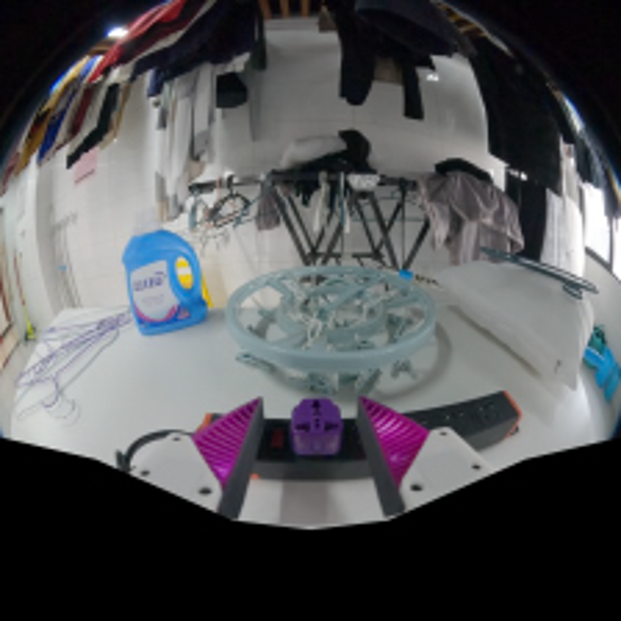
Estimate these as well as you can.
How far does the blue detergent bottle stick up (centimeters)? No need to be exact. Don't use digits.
eighteen centimetres

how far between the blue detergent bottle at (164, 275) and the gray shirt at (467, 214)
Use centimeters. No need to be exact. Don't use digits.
one hundred one centimetres

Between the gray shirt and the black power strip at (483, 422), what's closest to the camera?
the black power strip

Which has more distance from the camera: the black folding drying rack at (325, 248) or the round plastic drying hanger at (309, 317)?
the black folding drying rack

